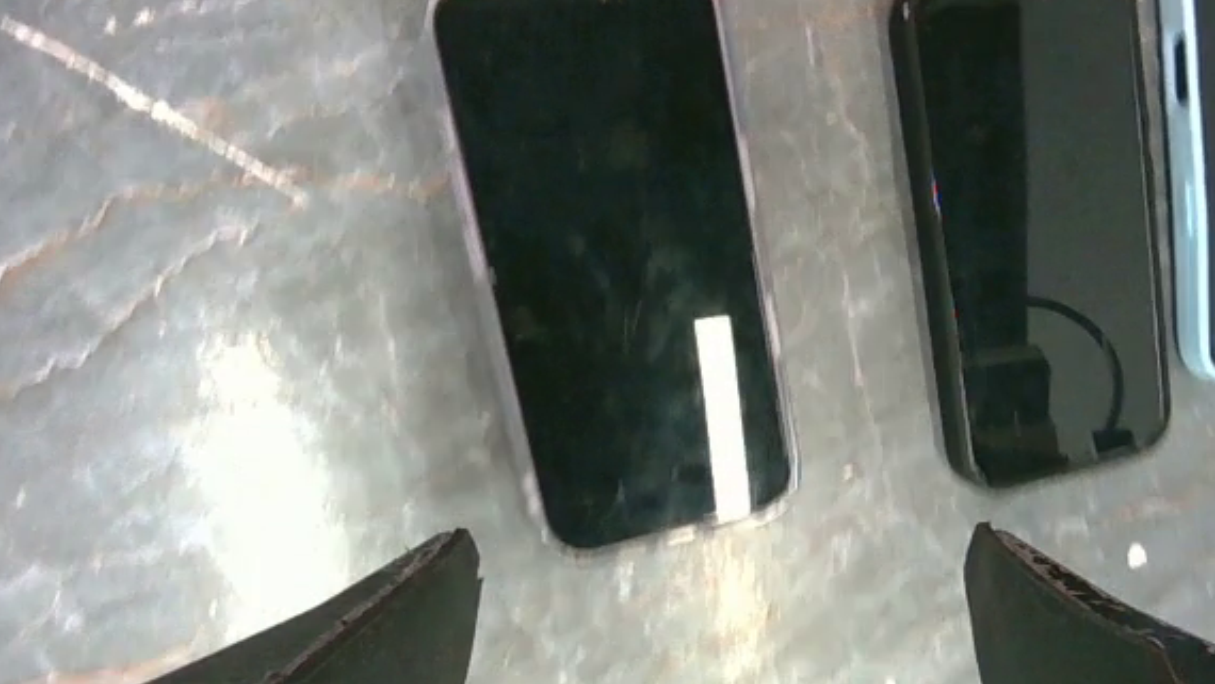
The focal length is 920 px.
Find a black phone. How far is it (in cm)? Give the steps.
Position in the image: (578, 54)
Endpoints: (486, 274), (748, 225)
Apparent span = √((748 − 486)² + (274 − 225)²) = 267 px
Real span ≈ 7.0 cm
Depth = focal length × real span ÷ apparent span = 920 × 7.0 ÷ 267 = 24.1 cm
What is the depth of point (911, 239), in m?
0.271
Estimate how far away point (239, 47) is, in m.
0.214
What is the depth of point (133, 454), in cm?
22.1
